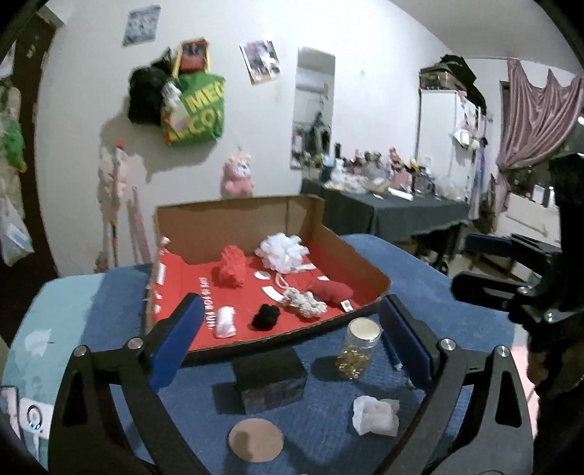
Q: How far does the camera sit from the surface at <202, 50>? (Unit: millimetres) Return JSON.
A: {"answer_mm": 818}
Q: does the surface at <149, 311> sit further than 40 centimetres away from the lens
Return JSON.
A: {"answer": false}
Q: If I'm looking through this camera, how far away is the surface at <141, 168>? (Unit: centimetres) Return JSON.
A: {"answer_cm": 101.5}
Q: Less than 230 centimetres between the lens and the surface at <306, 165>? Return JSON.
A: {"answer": true}
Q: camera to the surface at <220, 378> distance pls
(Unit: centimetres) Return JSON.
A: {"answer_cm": 22.4}
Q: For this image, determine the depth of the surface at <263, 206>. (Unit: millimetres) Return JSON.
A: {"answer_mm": 472}
